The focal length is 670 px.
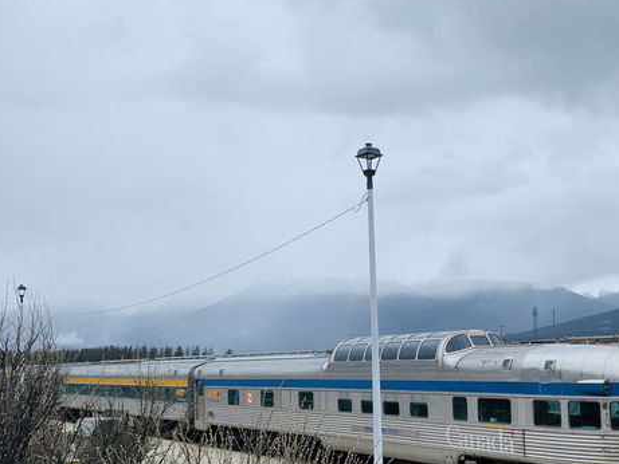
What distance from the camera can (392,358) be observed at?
833 inches

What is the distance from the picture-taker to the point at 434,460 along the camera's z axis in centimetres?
1938

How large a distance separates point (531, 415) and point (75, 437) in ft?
36.7

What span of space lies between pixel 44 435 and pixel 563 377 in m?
12.2

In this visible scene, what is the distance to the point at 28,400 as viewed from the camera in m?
12.8

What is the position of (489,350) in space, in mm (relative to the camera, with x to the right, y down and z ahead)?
(5249, 3466, 19204)

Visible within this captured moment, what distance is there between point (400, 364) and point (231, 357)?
46.9 ft

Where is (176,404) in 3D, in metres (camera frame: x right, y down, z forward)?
(-6.42, 8.37, 32.44)

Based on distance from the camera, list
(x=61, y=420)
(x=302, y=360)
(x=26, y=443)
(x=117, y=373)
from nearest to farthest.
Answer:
(x=26, y=443) < (x=61, y=420) < (x=302, y=360) < (x=117, y=373)

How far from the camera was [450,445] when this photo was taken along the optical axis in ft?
62.0

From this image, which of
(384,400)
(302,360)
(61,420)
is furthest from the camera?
(302,360)

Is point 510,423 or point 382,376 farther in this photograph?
point 382,376

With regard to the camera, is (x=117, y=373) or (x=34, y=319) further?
(x=117, y=373)

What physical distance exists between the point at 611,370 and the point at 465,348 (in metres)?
4.85

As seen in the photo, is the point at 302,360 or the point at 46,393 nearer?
the point at 46,393

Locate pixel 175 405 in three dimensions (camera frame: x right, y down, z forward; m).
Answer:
(-6.46, 8.40, 32.31)

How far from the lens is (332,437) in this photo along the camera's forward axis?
22.6 m

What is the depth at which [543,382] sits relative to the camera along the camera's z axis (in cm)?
1691

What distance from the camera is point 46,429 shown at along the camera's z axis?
14.2m

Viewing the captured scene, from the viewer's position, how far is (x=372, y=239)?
49.5 ft

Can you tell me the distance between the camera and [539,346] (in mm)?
17998

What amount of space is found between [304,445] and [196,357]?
96.0ft

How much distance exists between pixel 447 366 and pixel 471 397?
1.18m
